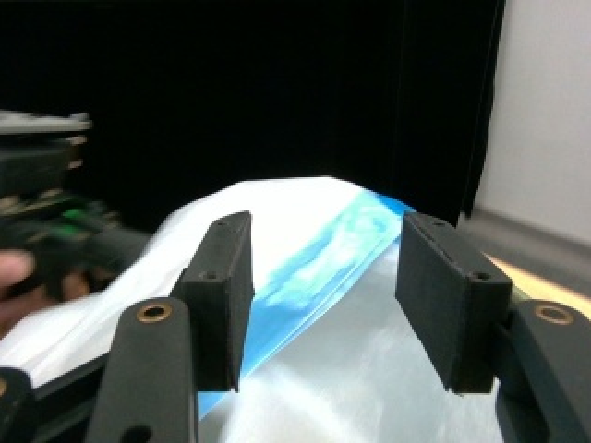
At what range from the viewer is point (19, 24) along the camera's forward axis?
34.09 inches

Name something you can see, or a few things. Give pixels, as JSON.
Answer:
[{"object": "blue strip", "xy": [335, 246]}]

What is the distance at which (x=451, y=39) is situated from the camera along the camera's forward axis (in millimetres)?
1405

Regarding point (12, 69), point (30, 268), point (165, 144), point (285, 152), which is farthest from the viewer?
point (285, 152)

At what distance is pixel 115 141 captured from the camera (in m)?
1.114

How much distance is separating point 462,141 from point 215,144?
91.4 cm

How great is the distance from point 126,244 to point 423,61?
1516mm

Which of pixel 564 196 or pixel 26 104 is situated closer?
pixel 26 104

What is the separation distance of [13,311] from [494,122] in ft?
6.485

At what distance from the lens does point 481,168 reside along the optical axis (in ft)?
6.326

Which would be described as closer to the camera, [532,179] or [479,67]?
[479,67]

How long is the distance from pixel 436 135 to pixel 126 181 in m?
1.137

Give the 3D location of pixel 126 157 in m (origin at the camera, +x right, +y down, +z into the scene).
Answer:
(-0.489, -0.184, 1.151)

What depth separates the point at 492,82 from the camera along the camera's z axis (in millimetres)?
1748

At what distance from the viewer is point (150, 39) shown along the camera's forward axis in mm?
1063

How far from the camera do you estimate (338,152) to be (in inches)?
65.97

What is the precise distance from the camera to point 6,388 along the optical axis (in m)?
0.056

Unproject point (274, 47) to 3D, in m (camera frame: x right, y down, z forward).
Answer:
(-0.070, -0.570, 1.305)
